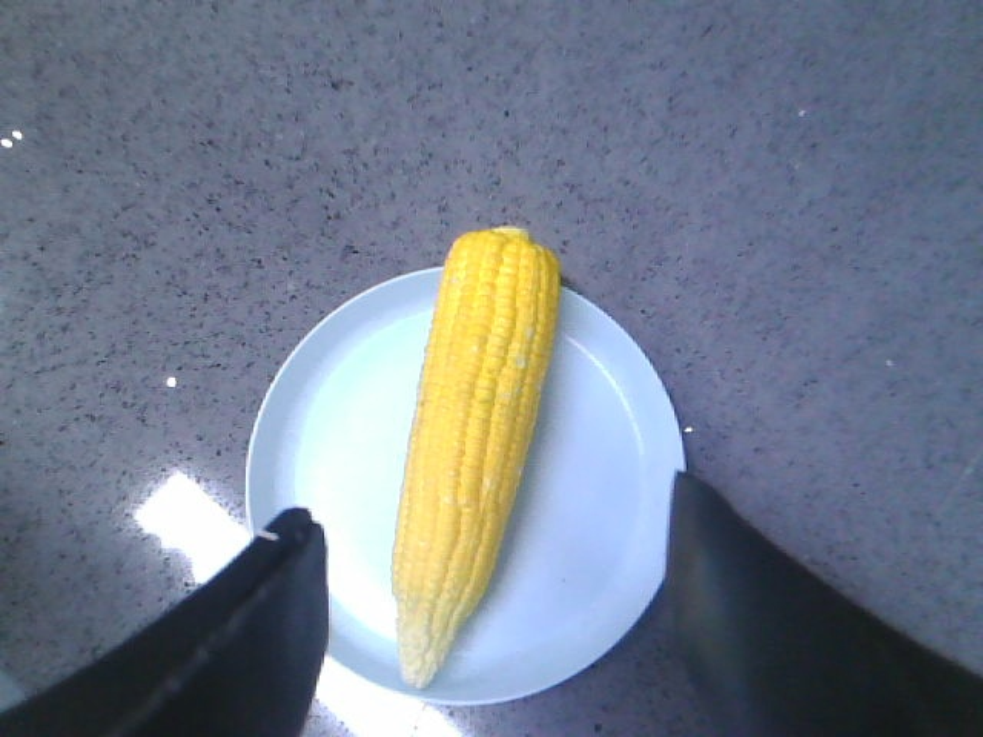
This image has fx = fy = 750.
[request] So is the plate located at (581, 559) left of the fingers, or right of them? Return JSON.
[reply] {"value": "right"}
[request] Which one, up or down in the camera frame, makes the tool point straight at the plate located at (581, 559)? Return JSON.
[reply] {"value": "down"}
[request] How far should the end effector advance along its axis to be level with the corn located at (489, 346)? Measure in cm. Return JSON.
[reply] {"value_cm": 17.7}
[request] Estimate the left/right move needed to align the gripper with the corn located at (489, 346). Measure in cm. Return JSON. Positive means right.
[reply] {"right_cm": -0.3}
